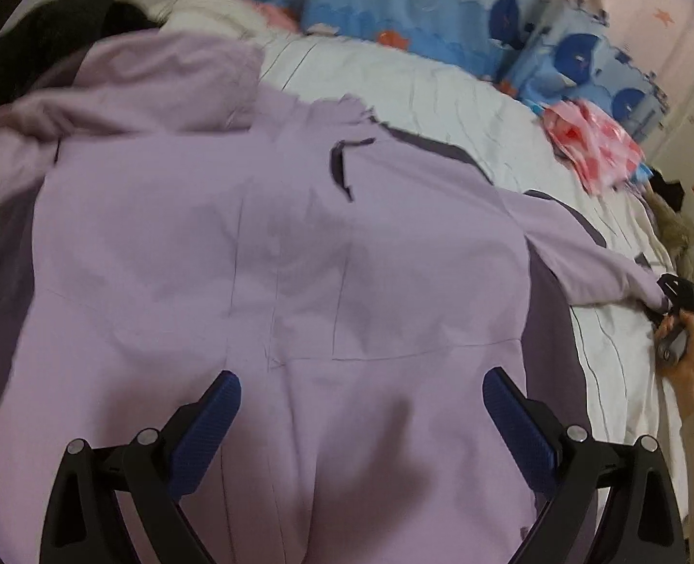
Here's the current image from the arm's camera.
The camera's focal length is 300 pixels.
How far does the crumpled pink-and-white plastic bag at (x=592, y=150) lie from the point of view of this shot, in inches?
Looks like 20 in.

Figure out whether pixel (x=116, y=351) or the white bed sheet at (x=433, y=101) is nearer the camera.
Should be pixel (x=116, y=351).

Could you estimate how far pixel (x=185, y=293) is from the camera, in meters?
Maybe 0.16 m.

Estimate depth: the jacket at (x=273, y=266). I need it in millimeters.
Around 174 mm.

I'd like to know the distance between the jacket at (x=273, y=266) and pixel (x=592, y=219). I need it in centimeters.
My estimate is 64 cm.

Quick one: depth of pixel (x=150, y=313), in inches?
About 6 in.

